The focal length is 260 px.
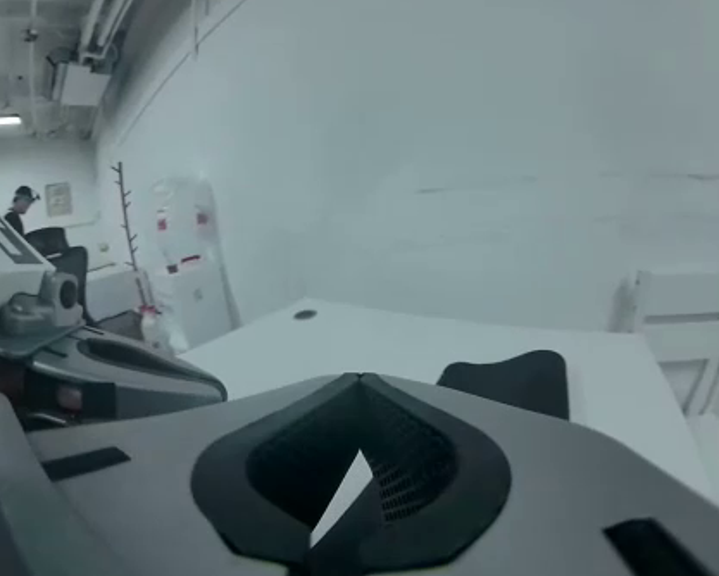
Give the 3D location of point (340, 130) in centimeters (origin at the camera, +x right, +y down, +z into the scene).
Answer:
(-6.6, -50.6, 74.6)

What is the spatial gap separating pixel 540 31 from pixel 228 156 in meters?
1.29

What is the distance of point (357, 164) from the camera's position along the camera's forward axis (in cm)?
75.9

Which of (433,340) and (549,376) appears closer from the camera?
(549,376)

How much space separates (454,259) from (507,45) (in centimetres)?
60.2

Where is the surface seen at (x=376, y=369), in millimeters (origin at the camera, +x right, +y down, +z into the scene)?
(30, 150, 474)

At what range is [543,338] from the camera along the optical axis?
1.541ft

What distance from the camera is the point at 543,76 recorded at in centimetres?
42.3

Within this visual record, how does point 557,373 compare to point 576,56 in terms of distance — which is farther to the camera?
point 576,56

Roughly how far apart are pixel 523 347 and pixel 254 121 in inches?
47.59

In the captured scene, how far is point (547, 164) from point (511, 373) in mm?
498

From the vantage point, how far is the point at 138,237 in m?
1.74

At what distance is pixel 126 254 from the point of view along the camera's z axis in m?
1.86

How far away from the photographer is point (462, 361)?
0.45 meters

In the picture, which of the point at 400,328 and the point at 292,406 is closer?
the point at 292,406

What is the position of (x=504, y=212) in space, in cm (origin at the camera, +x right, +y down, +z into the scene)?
(37.4, -18.4, 59.7)

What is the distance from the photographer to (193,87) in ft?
3.55

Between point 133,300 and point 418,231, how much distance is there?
2468 millimetres

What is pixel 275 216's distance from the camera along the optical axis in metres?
1.01

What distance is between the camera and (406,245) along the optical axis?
2.519ft

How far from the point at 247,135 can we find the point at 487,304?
1135 millimetres

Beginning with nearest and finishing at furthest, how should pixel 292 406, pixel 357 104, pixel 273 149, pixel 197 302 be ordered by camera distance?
pixel 292 406
pixel 357 104
pixel 273 149
pixel 197 302

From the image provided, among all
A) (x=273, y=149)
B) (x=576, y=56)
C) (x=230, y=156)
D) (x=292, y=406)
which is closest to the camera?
(x=292, y=406)
